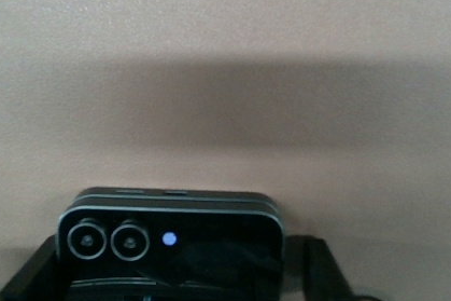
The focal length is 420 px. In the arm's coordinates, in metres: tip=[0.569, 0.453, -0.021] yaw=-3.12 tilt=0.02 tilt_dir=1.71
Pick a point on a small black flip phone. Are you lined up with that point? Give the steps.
Small black flip phone: pixel (195, 297)
Spot straight below the gripper: (191, 250)
Gap right in the image ≈ 0.003 m
Gap up in the image ≈ -0.001 m
Image right, in the arm's axes = (cos(yaw), sin(yaw)) = (cos(-3.12), sin(-3.12)) = (-1.000, -0.022)
Image up, in the arm's axes = (-sin(yaw), cos(yaw)) = (0.022, -1.000)
Move = gap right × image right + gap up × image up = 0.003 × (-1.000, -0.022) + (-0.001) × (0.022, -1.000) = (-0.003, 0.001) m
New position = tip + move = (0.569, 0.453) + (-0.003, 0.001) = (0.566, 0.454) m
Length of the move = √((-0.003)² + 0.001²) = 0.003 m
Lined up (within 0.02 m)? 0.003 < 0.02, so yes
